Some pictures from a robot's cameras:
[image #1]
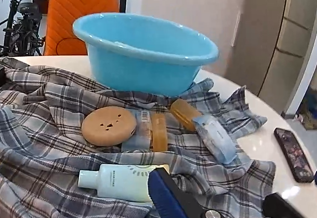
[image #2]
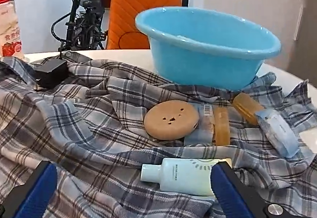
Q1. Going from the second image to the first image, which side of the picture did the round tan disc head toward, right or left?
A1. left

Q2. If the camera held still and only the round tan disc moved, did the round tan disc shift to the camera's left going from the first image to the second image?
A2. no

